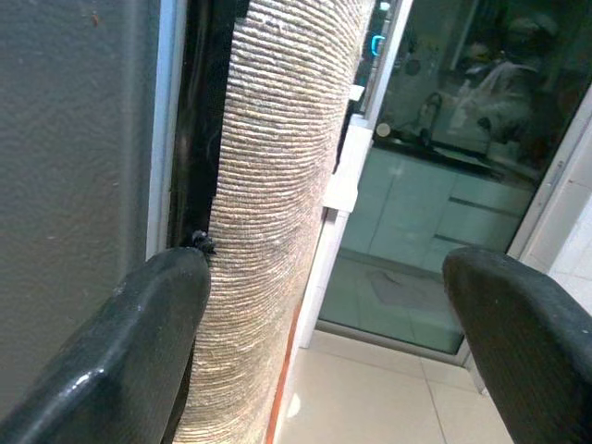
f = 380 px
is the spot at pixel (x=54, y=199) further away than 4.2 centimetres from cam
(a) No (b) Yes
b
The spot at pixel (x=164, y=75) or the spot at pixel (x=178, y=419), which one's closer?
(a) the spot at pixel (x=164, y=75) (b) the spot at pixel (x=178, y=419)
a
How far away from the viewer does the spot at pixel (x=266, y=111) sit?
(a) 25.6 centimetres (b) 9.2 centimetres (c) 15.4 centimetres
b
